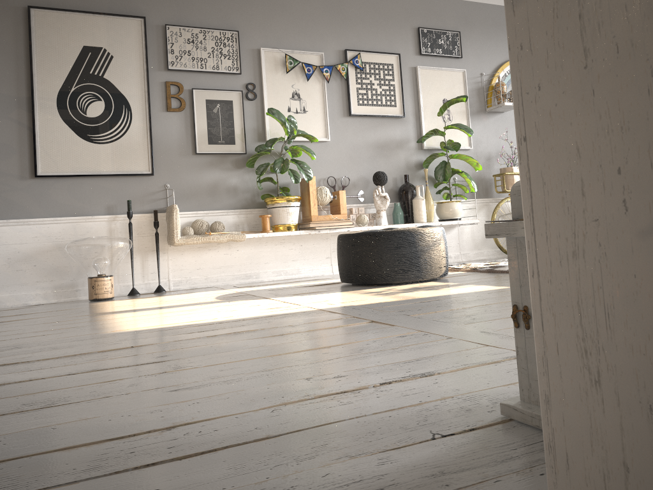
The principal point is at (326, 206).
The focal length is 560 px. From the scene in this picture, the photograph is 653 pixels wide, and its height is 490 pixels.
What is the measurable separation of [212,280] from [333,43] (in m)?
2.35

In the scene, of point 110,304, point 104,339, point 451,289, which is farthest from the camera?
point 110,304

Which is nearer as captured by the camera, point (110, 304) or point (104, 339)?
point (104, 339)

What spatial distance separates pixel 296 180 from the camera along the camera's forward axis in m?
4.39

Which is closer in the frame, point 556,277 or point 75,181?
point 556,277

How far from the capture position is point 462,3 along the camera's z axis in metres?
5.72

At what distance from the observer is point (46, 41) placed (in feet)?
13.3

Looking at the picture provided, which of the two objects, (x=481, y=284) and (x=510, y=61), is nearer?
(x=510, y=61)

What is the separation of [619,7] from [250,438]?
80 cm

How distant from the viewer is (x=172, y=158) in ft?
14.4

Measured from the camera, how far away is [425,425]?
3.02 feet

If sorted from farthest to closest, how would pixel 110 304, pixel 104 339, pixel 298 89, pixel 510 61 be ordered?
pixel 298 89, pixel 110 304, pixel 104 339, pixel 510 61

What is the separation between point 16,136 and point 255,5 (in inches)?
84.8

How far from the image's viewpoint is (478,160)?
5.64m

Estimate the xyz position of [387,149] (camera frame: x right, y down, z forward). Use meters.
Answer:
(0.56, -0.52, 5.21)

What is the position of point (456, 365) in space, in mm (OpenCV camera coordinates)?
(300, 369, 1305)

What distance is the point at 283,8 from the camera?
16.0 feet

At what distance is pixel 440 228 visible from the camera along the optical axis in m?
3.61

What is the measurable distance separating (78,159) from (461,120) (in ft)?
11.5

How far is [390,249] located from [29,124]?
2.70 meters

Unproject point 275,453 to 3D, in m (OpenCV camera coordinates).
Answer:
(-0.08, 0.37, 0.85)

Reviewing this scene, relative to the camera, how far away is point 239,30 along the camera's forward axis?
4709 millimetres

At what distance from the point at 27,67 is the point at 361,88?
269cm
